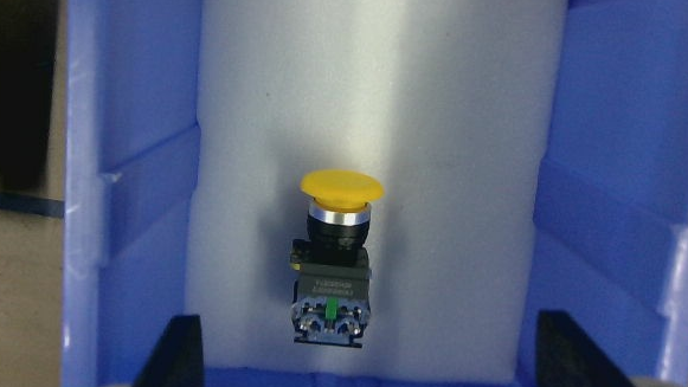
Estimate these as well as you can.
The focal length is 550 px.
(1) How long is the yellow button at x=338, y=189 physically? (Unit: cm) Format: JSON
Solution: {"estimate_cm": 3.8}
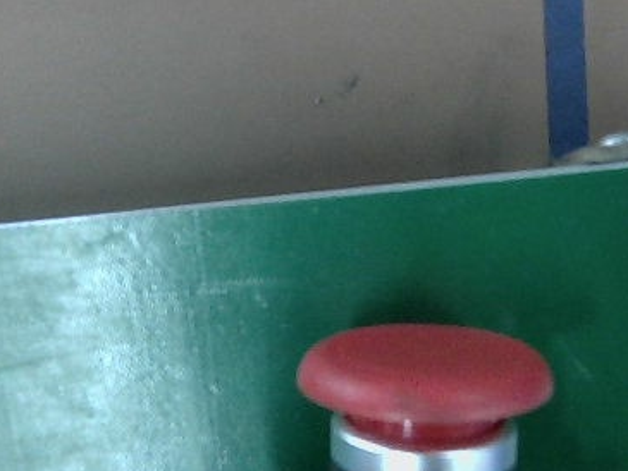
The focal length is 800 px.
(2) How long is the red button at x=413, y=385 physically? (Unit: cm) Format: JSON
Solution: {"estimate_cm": 4.3}
